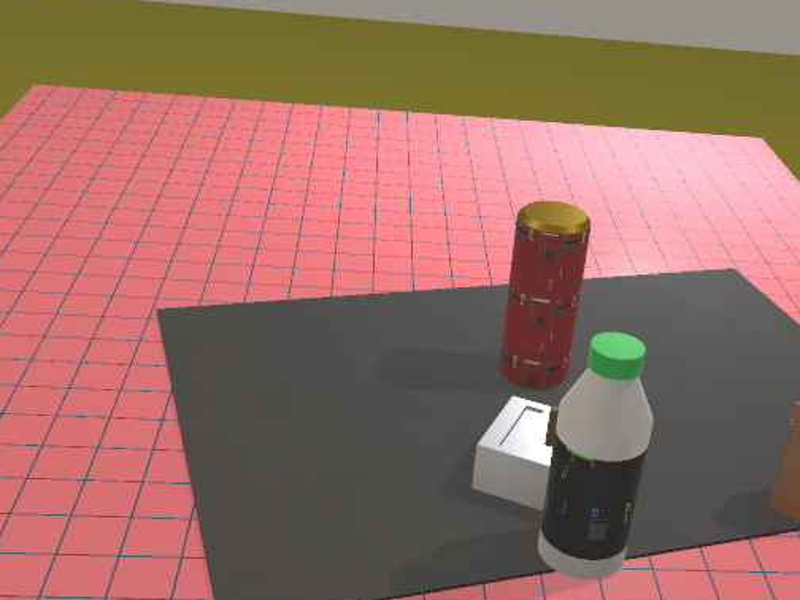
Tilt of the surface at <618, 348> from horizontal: 0 degrees
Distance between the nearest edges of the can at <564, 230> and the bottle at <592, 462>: 5.9 inches
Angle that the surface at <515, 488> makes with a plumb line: 0 degrees
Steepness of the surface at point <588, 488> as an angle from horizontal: 90 degrees
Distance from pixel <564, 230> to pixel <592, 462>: 8.3 inches
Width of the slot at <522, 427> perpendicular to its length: 0.5 inches
